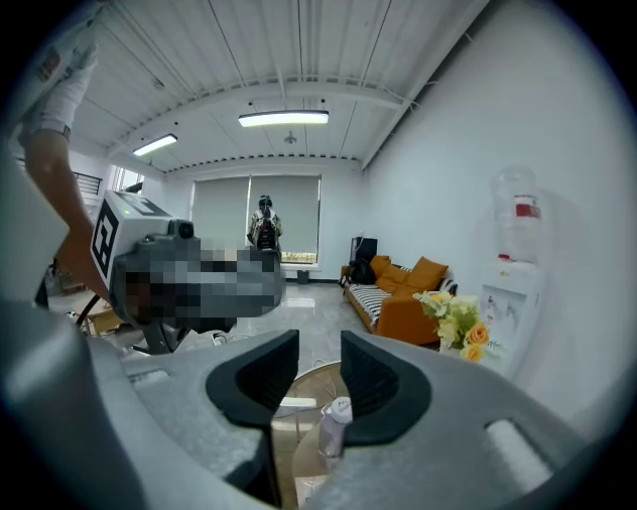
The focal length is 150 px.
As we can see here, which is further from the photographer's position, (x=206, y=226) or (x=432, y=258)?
(x=206, y=226)

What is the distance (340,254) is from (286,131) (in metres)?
2.79

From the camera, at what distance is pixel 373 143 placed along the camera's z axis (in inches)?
97.23

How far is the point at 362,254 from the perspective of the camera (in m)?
2.81

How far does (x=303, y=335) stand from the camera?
4.724 ft

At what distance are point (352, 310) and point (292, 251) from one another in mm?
2113

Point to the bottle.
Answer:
(334, 422)

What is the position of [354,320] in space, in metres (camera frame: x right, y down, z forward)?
(0.450, 0.820, 1.804)

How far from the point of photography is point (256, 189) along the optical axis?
3.51m

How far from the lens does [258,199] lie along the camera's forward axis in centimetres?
353.1

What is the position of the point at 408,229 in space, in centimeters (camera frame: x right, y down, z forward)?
(116.7, -33.3, 178.7)

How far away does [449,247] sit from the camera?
3.700 ft

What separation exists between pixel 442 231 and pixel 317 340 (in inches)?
62.95

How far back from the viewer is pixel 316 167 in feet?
11.05

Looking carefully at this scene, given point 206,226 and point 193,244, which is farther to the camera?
point 206,226

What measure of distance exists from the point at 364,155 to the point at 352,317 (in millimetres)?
3389

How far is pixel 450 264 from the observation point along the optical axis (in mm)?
1107

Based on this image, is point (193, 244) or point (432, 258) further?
point (432, 258)

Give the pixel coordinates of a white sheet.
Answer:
(295, 403)
